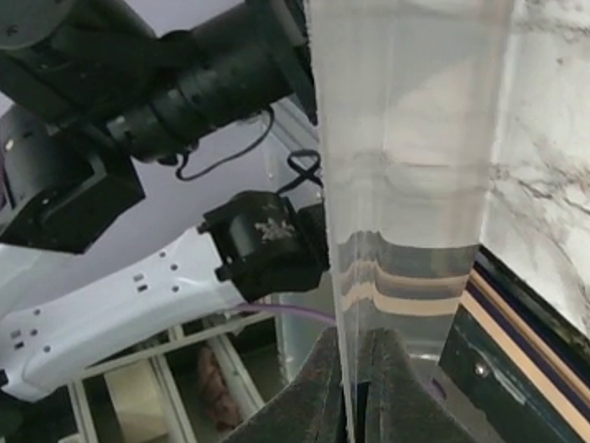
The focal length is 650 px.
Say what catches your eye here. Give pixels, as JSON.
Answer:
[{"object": "thin clear sheet", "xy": [405, 50]}]

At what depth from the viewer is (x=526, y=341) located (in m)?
0.411

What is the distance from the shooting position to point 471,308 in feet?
1.481

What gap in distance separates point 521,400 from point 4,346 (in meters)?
0.399

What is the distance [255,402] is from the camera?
291.0 centimetres

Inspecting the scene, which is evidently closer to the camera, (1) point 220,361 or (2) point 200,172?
(2) point 200,172

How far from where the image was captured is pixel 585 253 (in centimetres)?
35.1

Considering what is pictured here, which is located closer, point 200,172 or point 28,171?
point 28,171

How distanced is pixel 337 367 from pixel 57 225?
12.46 inches

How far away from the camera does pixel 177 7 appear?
2.421ft

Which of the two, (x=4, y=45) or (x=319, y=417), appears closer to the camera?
(x=319, y=417)

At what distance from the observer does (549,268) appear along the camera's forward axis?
38.6 cm

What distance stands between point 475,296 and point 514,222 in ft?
0.226

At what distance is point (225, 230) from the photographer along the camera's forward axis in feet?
1.815

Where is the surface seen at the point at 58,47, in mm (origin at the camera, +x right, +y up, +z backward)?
(-105, 78, -314)

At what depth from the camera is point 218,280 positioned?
1.756 ft

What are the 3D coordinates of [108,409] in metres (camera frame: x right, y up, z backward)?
(-0.809, -0.825, -2.949)

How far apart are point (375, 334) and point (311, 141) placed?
1.909ft
